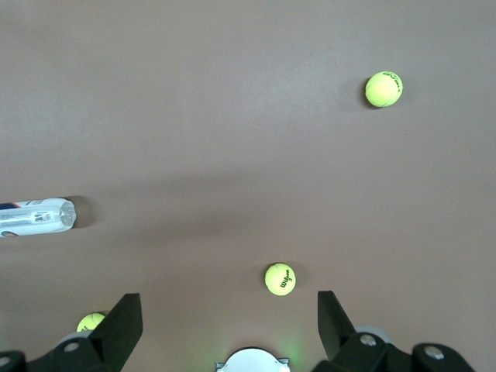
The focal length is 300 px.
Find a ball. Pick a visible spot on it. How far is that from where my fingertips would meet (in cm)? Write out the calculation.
Where the fingertips would meet: at (230, 296), depth ≈ 16.4 cm
Ball: at (384, 85), depth ≈ 55.9 cm
Ahead = object depth − fingertip depth = 55.9 − 16.4 = 39.5 cm
Right of the fingertips ≈ 26.4 cm
Down from the fingertips ≈ -25.0 cm
Distance = √(ahead² + right² + down²) = √(39.5² + 26.4² + (-25.0)²) = 53.7 cm
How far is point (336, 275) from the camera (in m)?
0.705
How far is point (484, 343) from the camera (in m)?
0.733
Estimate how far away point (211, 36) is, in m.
0.600
